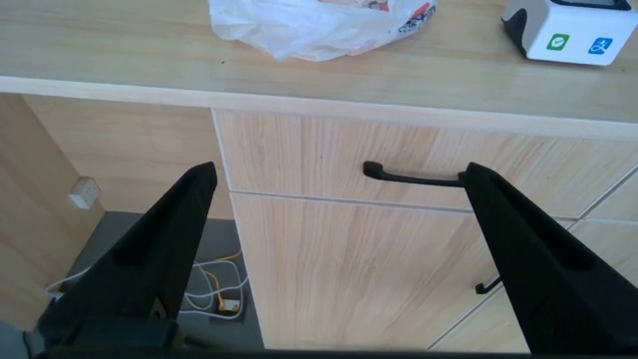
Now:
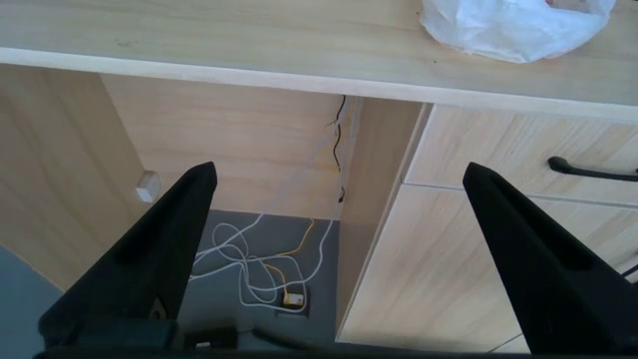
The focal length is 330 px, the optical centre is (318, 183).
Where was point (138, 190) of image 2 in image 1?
[71, 197]
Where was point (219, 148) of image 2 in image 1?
[150, 152]
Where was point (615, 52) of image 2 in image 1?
[432, 47]
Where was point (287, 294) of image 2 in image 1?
[222, 300]
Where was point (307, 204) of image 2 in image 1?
hidden
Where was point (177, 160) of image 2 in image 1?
[110, 164]
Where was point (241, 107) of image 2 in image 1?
[160, 110]
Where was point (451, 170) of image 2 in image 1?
[269, 176]
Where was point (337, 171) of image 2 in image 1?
hidden
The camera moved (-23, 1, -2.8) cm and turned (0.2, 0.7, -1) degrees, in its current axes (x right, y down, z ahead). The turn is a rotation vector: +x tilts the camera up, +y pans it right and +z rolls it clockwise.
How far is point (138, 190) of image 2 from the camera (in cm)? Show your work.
Same point in image 1: (71, 197)
Lens distortion: small
Without the rotation = (71, 197) rotated by (-0.2, -0.7, 1) degrees = (64, 194)
Disparity in x = 64 - 138 = -74 px
Pixels from centre = 64 - 318 = -254 px
Depth = (focal length * move right - pixels from centre * move ahead) / disparity = (330 * (-23) - (-254) * (-2.8)) / (-74) = (-7590 - 711.2) / (-74) = -8301.2 / (-74) = 112.2 cm
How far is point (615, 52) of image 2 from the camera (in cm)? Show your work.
Same point in image 1: (432, 47)
Lens distortion: small
Without the rotation = (432, 47) rotated by (-0.2, -0.7, 1) degrees = (430, 51)
Disparity in x = 430 - 615 = -185 px
Pixels from centre = 430 - 318 = 112 px
Depth = (focal length * move right - pixels from centre * move ahead) / disparity = (330 * (-23) - 112 * (-2.8)) / (-185) = (-7590 - (-313.6)) / (-185) = -7276.4 / (-185) = 39.3 cm
